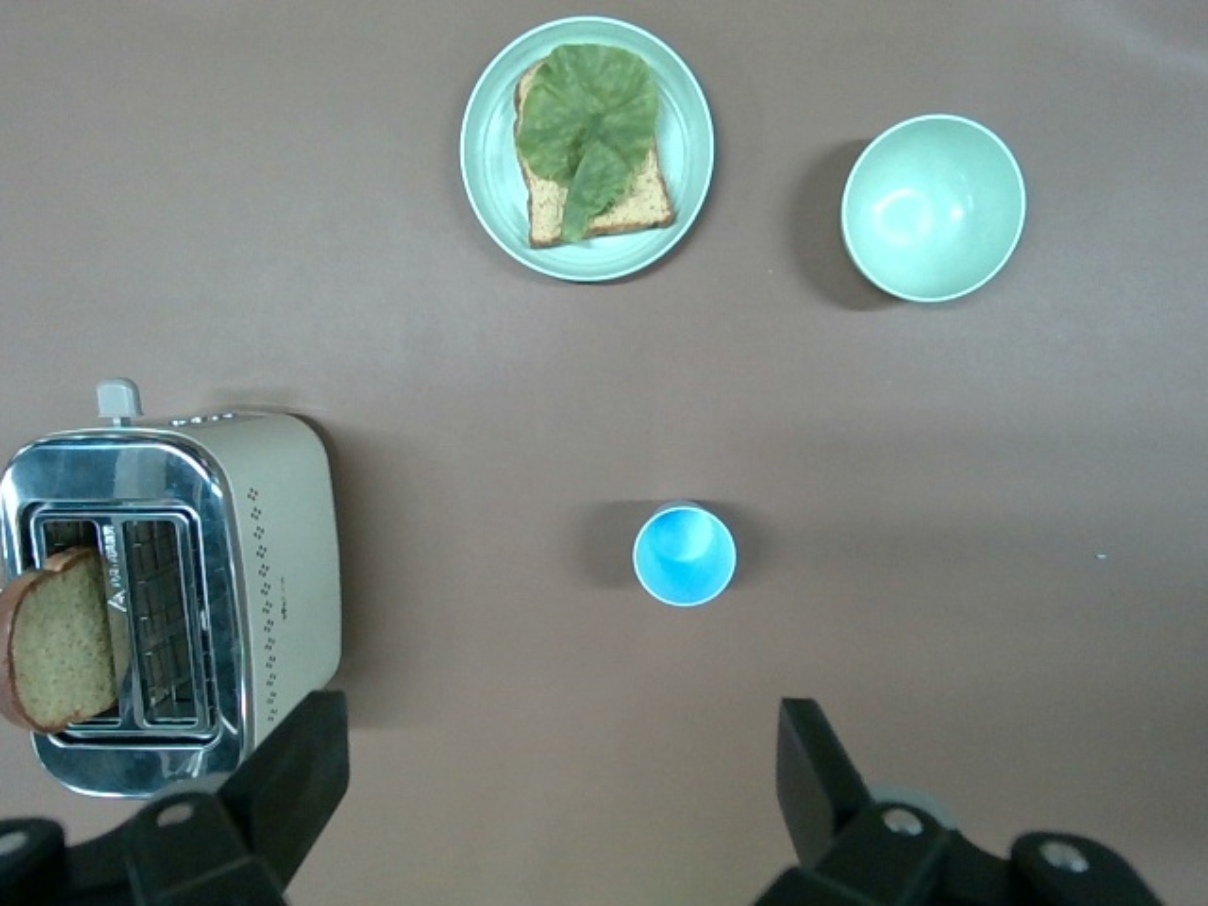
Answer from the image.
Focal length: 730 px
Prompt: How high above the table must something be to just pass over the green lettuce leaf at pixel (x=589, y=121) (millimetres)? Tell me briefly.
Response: It reaches 40 mm.

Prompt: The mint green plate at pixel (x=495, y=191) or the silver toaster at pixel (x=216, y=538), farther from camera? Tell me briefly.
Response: The mint green plate, by depth.

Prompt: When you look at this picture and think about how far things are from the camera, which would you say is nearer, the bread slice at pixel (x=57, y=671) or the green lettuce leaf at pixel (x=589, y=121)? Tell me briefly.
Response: Closer: the bread slice

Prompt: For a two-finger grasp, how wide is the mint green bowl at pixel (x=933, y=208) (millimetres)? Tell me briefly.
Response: About 132 mm across.

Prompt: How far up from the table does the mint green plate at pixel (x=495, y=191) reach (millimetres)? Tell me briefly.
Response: Its top is 21 mm up.

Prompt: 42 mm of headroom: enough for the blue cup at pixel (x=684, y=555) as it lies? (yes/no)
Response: no

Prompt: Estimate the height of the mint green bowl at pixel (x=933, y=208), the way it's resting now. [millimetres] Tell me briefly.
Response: Its top is 47 mm up.

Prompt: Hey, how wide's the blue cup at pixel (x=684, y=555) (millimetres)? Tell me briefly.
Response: It measures about 83 mm.

